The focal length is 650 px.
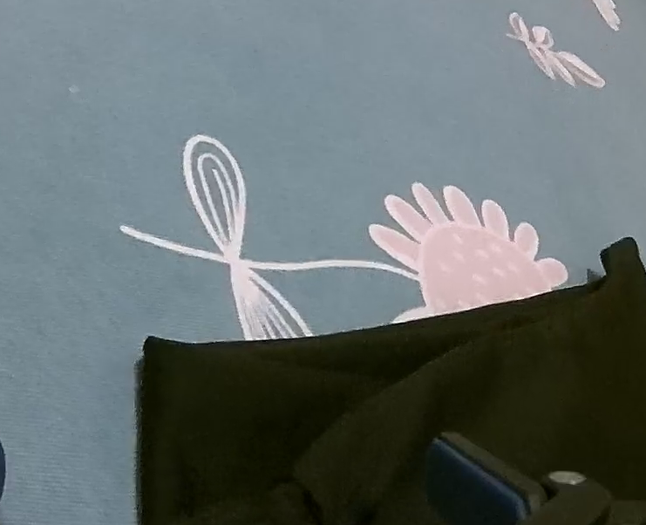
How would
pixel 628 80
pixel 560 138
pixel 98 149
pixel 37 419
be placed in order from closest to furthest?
pixel 37 419 < pixel 98 149 < pixel 560 138 < pixel 628 80

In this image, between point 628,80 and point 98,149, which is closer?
point 98,149

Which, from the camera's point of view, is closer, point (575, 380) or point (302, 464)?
point (302, 464)

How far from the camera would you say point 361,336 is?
0.820 ft

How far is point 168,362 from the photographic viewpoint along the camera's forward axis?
7.98 inches

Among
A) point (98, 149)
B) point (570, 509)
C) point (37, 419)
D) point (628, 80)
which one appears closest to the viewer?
point (570, 509)

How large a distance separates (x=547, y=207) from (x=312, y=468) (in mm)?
266

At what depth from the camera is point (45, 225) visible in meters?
0.220

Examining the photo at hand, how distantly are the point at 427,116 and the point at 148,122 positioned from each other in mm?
177

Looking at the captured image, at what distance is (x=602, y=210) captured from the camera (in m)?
0.438

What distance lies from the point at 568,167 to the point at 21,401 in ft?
1.280

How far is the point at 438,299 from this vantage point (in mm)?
305

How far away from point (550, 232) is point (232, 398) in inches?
10.02

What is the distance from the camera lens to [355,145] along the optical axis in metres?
0.329

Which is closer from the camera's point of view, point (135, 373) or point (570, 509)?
point (570, 509)

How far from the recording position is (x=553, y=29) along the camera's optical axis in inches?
22.55

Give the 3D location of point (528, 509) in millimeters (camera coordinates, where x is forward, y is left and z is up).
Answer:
(94, -34, -38)

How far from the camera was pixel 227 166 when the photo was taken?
277 mm

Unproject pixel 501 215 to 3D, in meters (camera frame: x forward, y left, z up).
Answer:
(0.366, -0.104, 0.027)

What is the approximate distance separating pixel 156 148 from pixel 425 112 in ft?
0.586

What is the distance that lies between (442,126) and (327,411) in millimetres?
221

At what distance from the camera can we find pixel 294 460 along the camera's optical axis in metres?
0.205

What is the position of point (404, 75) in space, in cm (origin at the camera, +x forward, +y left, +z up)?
(38.9, -5.3, 11.5)
